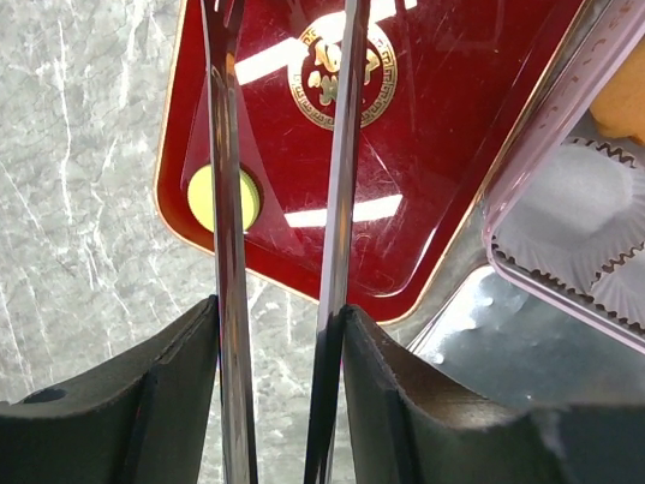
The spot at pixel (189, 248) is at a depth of 31.1 centimeters.
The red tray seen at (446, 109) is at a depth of 23.1 centimeters.
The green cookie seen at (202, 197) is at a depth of 27.8 centimeters.
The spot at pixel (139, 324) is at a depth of 35.5 centimeters.
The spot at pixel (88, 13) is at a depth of 26.3 centimeters.
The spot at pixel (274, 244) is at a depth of 29.0 centimeters.
